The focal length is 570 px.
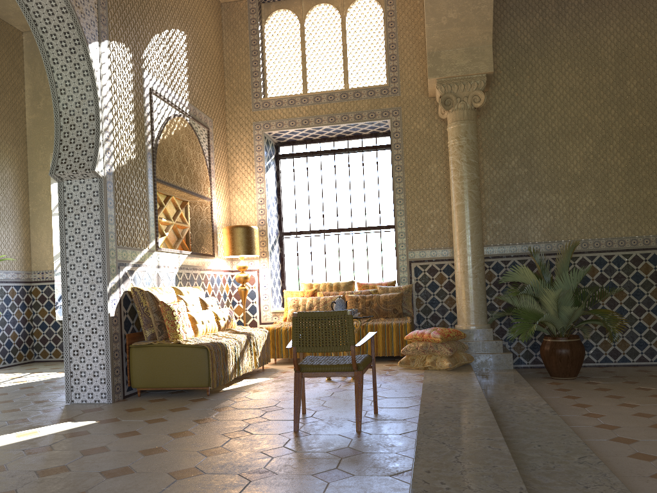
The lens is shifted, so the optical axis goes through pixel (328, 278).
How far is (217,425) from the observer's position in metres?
6.16

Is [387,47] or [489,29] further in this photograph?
[387,47]

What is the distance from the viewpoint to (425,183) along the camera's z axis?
11938 millimetres

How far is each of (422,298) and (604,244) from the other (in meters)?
3.73

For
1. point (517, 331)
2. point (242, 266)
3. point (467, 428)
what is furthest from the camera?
point (242, 266)

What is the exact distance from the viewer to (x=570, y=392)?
8.90 metres

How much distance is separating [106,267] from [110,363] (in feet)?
4.31

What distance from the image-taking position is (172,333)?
812 centimetres

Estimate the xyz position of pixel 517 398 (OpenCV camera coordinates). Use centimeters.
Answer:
(259, 164, 778)

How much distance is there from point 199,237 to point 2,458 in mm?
6619

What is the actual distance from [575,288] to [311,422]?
6.02 m

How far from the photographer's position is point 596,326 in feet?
37.1

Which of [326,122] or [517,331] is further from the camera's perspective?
[326,122]

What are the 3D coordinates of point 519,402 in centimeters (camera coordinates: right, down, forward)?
(253, 164, 753)

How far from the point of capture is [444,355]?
9437 mm

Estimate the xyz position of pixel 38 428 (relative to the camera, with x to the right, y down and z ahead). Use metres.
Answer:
(-3.28, 1.70, 6.43)

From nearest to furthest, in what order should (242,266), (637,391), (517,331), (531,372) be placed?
(637,391) < (517,331) < (531,372) < (242,266)

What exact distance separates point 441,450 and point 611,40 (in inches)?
397

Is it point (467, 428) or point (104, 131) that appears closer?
point (467, 428)

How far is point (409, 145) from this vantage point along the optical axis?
39.4 ft

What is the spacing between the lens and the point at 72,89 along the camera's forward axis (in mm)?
7832

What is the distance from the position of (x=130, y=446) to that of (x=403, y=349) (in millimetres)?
5365

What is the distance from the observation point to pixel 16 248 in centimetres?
1319
